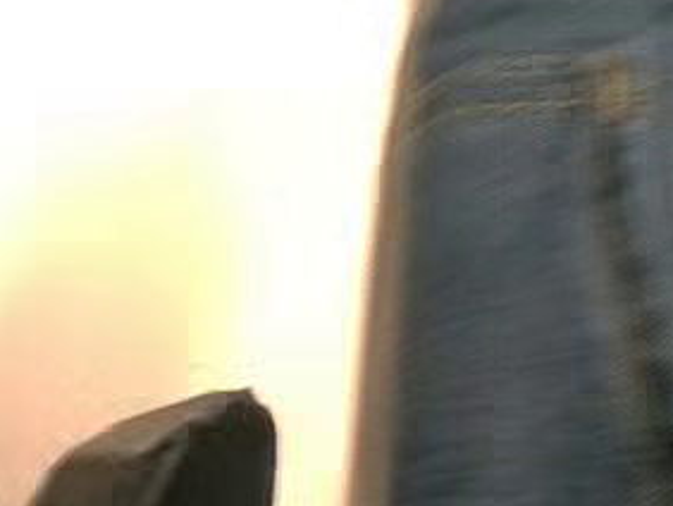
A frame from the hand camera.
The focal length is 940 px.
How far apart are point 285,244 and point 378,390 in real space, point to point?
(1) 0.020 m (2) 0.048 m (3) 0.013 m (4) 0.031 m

(4) 0.031 m

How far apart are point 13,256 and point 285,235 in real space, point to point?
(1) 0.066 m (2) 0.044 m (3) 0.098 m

(2) 0.044 m

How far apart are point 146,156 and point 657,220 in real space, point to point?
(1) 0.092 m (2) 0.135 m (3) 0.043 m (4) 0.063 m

(1) 0.092 m

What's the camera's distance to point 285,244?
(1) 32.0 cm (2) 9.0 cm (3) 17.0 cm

(3) 17.0 cm

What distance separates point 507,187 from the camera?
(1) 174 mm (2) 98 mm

(1) 174 mm

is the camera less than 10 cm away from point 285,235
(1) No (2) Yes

(1) No

